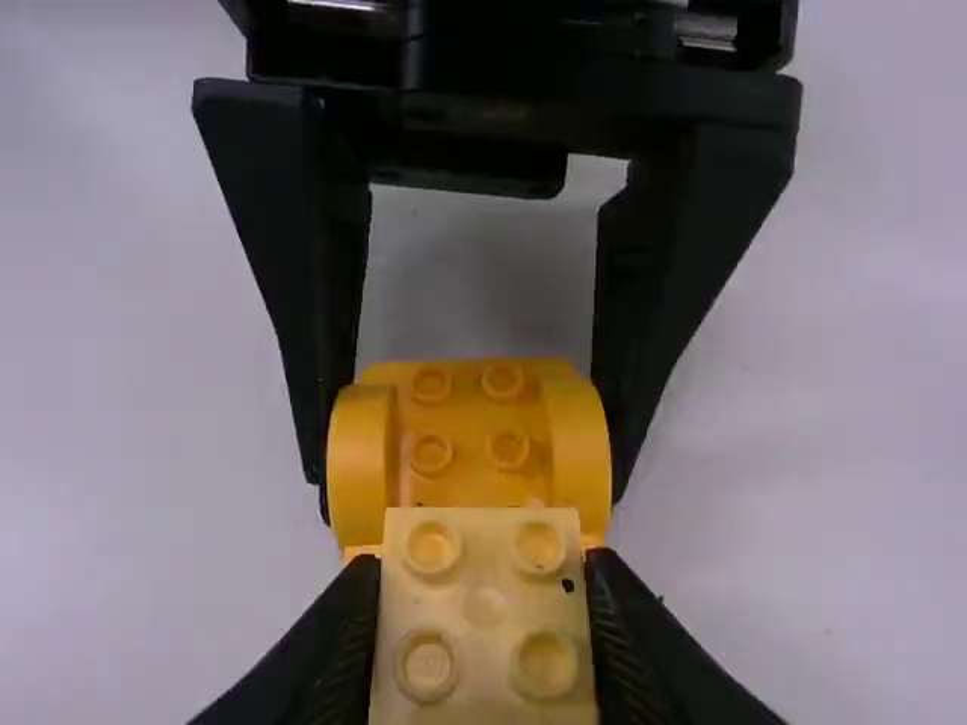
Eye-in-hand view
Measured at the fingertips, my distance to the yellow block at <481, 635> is 0.9 centimetres.
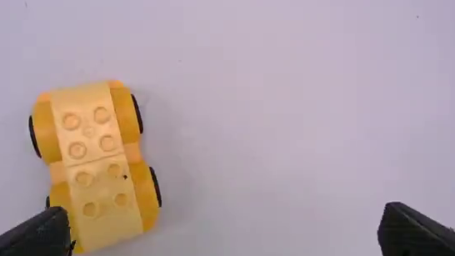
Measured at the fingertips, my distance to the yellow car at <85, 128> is 11.4 centimetres.
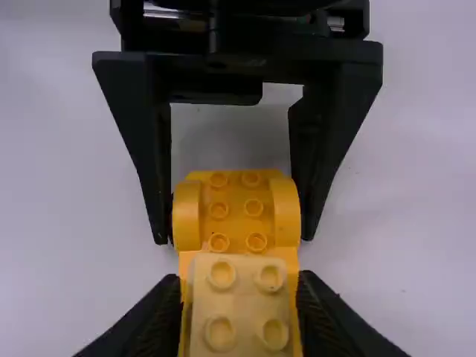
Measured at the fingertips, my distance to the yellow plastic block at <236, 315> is 0.8 centimetres.
